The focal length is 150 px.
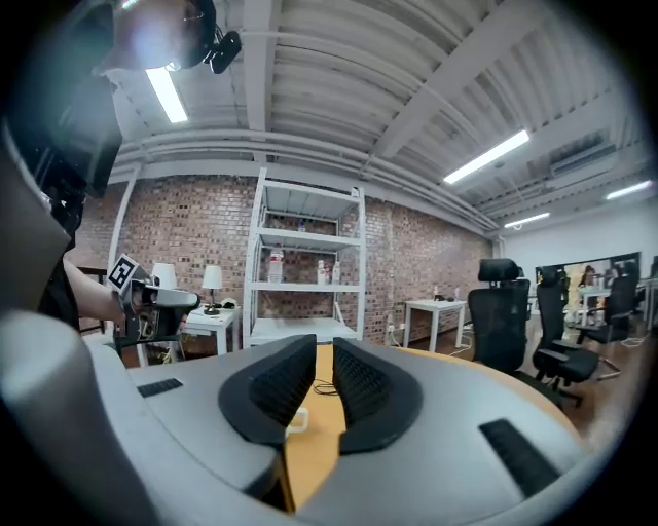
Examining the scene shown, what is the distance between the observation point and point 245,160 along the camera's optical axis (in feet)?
5.53

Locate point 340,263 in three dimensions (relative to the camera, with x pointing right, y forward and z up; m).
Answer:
(0.152, 1.915, -0.023)

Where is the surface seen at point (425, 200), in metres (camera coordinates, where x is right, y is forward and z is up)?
(1.740, 2.440, 1.098)

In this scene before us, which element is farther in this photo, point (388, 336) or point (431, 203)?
point (431, 203)

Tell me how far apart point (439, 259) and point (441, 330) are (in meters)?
1.29

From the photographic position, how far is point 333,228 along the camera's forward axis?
191.5 cm

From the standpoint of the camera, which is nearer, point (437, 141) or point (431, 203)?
point (437, 141)

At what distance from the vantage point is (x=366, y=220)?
2081mm

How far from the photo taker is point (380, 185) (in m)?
2.20

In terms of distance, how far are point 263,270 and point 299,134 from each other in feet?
5.86

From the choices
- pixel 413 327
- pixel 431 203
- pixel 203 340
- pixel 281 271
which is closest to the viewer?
pixel 281 271

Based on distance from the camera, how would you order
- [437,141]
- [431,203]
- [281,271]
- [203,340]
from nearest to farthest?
[281,271] → [203,340] → [437,141] → [431,203]

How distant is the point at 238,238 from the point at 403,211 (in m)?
2.40

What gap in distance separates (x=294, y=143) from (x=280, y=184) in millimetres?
985

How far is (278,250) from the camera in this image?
1208 mm

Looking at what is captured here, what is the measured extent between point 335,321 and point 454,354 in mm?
1727

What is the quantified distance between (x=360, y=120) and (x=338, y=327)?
2325 mm

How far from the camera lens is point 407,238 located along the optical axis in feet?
7.43

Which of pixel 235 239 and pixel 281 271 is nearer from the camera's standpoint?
pixel 281 271

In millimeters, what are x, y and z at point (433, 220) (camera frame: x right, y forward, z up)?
(1931, 2506, 762)

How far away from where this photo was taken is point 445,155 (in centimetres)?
171.7

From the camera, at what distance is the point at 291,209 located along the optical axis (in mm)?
1626

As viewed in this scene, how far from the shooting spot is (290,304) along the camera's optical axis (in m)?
1.69
